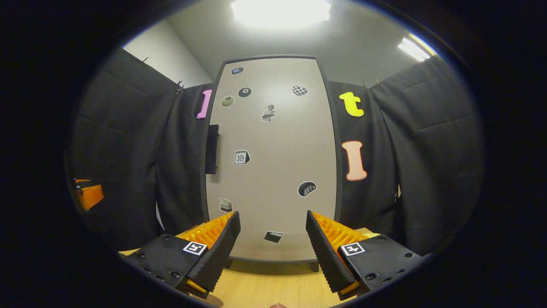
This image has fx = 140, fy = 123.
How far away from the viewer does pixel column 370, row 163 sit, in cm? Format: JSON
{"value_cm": 84.4}
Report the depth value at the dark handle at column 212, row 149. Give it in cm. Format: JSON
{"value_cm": 32.4}
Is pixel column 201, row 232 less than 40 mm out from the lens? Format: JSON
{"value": false}
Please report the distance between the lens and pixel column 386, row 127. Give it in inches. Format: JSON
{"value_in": 28.9}
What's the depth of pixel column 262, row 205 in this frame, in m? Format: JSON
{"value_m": 0.332}
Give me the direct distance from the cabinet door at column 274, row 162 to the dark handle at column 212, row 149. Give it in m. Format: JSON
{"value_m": 0.165}
